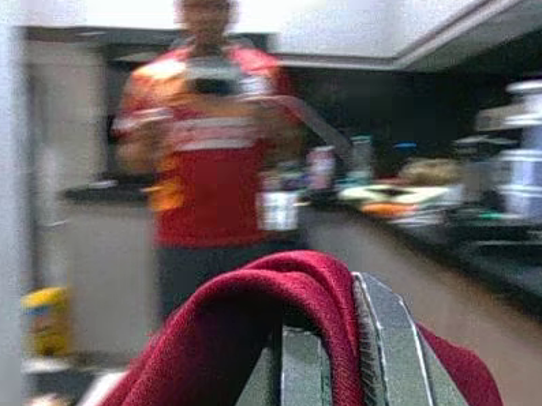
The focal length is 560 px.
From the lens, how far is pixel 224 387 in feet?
0.298

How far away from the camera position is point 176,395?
0.286ft

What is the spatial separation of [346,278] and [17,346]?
1.105 m

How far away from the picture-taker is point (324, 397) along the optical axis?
0.074m

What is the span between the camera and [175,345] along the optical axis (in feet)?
0.286

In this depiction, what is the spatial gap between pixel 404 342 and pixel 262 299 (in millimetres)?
24

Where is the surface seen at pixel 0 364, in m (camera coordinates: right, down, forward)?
(-0.494, 0.296, 1.002)

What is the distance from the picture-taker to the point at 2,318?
100.2 cm

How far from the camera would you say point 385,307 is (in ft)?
0.290

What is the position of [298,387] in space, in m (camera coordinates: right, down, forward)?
(0.004, 0.025, 0.074)

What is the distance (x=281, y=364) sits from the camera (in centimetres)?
8.0

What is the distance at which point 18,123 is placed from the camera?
102.7 cm

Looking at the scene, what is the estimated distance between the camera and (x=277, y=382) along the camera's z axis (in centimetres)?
7.9

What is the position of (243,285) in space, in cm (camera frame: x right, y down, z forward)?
(-0.4, 1.3, 8.7)
